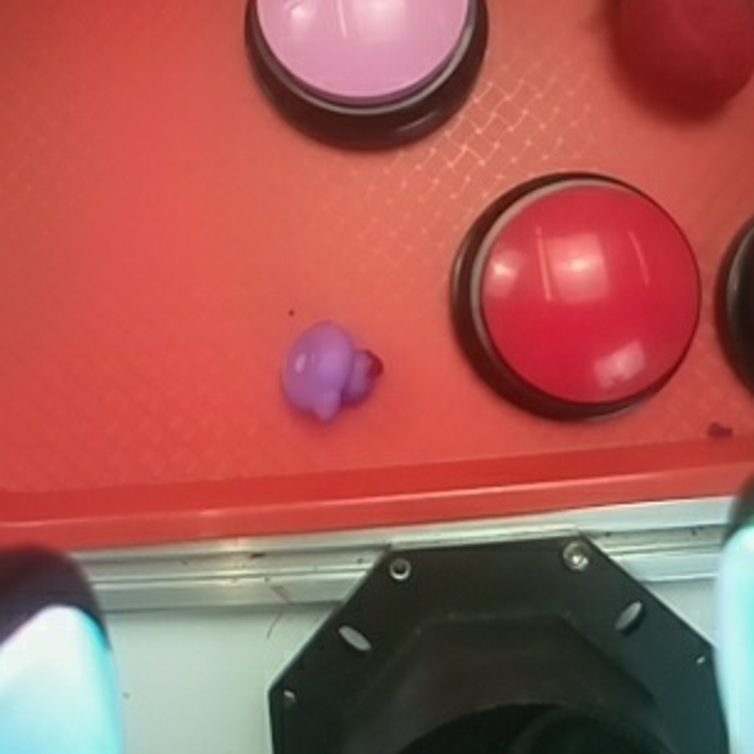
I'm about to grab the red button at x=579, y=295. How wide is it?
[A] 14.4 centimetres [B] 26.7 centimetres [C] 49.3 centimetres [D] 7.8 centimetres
D
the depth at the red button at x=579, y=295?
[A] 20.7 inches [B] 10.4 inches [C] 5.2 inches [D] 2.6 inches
B
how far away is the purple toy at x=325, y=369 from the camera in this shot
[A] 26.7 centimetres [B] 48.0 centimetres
A
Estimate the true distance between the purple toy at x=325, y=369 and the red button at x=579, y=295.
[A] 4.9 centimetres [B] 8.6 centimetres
B
